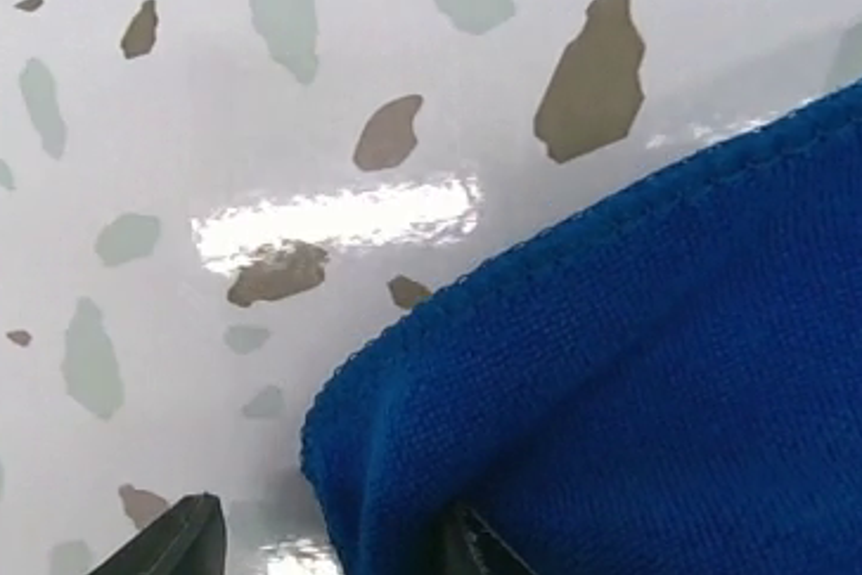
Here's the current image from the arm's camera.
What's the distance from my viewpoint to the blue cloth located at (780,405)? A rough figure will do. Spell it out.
thirteen centimetres
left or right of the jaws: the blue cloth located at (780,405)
right
